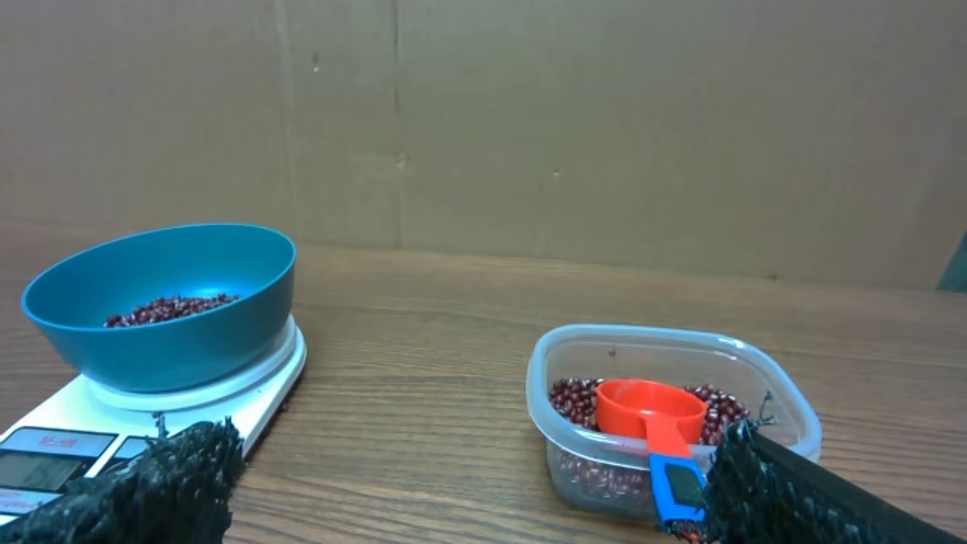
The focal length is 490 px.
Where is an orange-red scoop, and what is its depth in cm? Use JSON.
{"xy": [629, 414], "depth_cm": 27.9}
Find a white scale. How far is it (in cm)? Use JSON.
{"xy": [82, 432], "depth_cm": 31.2}
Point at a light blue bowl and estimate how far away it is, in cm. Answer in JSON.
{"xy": [192, 259], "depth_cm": 42.0}
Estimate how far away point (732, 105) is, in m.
0.538
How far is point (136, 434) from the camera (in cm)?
31.2
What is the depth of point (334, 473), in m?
0.316
